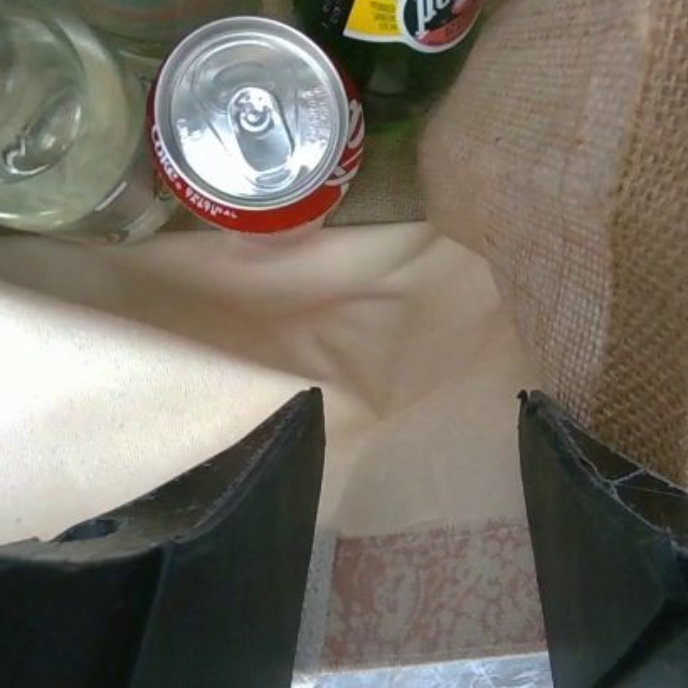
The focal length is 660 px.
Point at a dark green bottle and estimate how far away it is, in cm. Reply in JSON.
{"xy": [389, 2], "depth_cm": 19.5}
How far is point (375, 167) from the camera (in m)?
0.276
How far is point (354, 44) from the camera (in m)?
0.212
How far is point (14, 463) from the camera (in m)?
0.191
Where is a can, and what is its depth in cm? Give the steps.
Location: (254, 115)
Opposite edges: (256, 17), (256, 232)
Apparent size = 232 - 17 = 215 px
Physical size ~ 6.1 cm
Distance = focal length * physical size / apparent size = 660 * 6.1 / 215 = 18.7 cm
